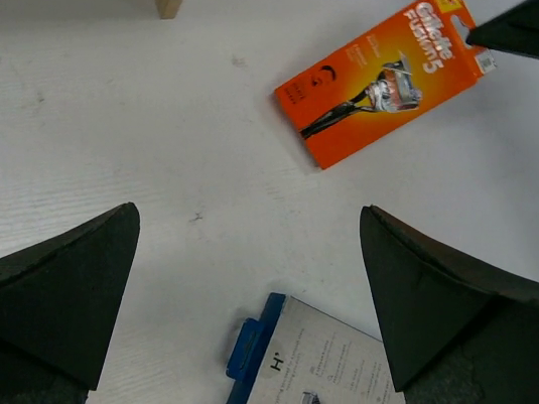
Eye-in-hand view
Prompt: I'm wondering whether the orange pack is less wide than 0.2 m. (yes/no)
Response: yes

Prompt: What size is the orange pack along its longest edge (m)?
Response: 0.196

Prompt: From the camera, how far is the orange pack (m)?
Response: 0.386

